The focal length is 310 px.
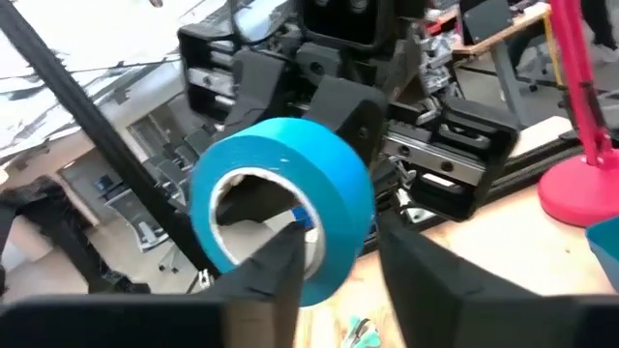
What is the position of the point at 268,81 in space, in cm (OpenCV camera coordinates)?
(-1.9, -4.3, 14.3)

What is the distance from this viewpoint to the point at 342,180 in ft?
0.289

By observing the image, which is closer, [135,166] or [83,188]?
[135,166]

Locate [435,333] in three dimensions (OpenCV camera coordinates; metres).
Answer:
(0.027, 0.034, 0.067)

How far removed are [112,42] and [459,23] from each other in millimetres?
4226

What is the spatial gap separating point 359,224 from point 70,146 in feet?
15.777

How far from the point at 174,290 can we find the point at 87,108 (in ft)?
9.249

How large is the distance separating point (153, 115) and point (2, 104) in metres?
1.572

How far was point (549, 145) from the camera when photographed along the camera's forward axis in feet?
1.775

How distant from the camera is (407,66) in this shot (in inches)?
6.97

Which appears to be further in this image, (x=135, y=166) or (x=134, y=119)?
(x=134, y=119)

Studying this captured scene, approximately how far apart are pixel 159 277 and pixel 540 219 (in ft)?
11.586

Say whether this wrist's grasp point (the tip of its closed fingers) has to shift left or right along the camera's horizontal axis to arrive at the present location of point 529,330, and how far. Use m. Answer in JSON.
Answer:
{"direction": "right", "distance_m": 0.019}

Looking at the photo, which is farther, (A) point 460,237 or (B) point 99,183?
(B) point 99,183

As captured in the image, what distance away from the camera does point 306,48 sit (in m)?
0.155

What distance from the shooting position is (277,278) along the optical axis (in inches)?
2.50

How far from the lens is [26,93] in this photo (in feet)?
11.724

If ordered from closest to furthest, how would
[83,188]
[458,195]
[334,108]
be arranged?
1. [334,108]
2. [458,195]
3. [83,188]

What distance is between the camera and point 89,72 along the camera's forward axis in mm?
4172

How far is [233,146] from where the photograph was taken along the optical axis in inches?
3.70

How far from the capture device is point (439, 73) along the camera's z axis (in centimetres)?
203.8

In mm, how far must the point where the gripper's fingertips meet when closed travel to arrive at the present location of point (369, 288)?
432

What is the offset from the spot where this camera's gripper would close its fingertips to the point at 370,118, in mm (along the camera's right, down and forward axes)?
(15, -43, 21)

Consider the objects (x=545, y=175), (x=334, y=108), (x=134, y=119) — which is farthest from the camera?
(x=134, y=119)

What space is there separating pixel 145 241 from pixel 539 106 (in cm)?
382.2

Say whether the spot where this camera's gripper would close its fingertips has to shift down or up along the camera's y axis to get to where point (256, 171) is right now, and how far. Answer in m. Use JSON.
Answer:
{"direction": "up", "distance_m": 0.020}

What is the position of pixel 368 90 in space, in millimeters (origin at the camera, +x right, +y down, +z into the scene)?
(24, -35, 127)
